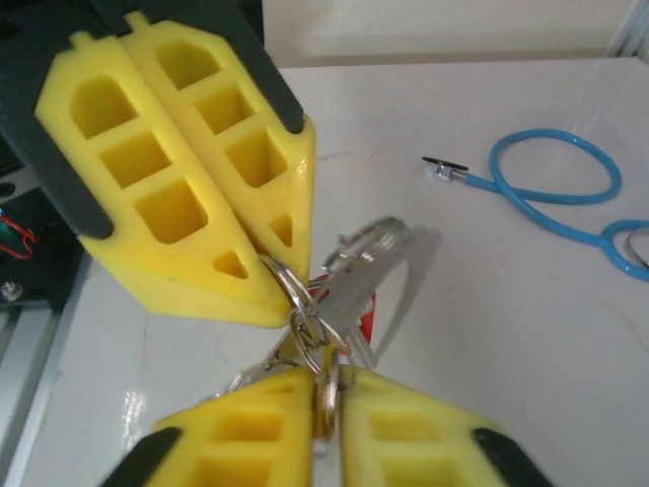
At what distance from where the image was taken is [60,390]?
0.840 feet

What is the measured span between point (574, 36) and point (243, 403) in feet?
2.491

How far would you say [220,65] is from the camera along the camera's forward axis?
0.083m

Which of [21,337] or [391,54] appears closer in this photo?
[21,337]

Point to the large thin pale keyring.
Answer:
(380,235)

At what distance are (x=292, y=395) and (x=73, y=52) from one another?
0.077 meters

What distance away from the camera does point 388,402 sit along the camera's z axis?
7.2cm

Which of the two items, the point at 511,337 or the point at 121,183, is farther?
the point at 511,337

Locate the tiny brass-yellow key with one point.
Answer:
(326,398)

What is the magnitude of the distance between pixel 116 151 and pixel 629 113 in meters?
0.605

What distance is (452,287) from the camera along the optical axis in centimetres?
31.4

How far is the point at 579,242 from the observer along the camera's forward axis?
0.347 meters

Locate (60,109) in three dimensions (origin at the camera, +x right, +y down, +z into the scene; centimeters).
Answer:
(-4.8, -2.4, 7.2)

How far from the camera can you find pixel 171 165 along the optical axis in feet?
0.247

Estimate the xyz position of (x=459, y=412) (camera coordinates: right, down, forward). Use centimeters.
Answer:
(2.4, 3.0, 6.9)

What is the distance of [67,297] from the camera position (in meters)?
0.300

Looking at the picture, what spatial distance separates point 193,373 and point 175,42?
23.1cm

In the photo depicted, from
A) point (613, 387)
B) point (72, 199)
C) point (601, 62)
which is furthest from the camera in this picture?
point (601, 62)

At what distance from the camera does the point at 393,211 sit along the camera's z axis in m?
0.366

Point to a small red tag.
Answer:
(367,317)
